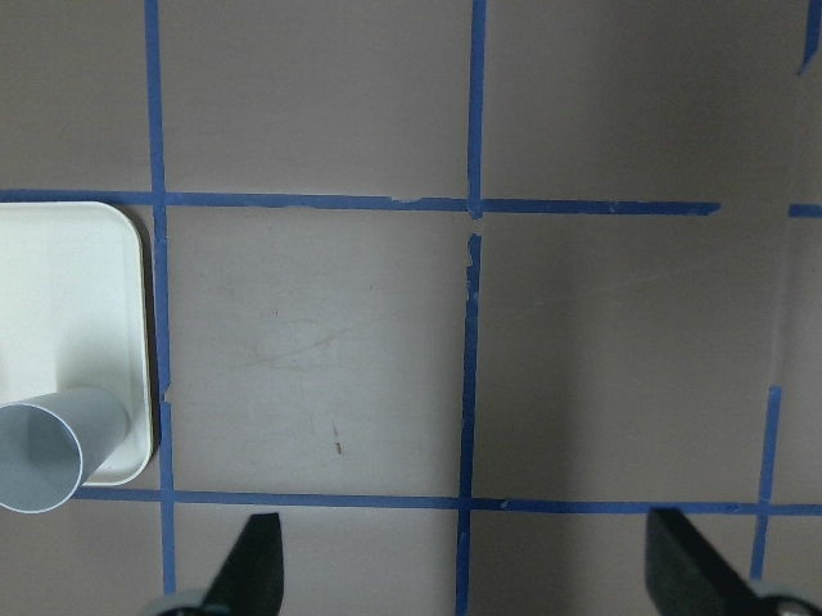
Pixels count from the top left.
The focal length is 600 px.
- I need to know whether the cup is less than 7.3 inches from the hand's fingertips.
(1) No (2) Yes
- (1)
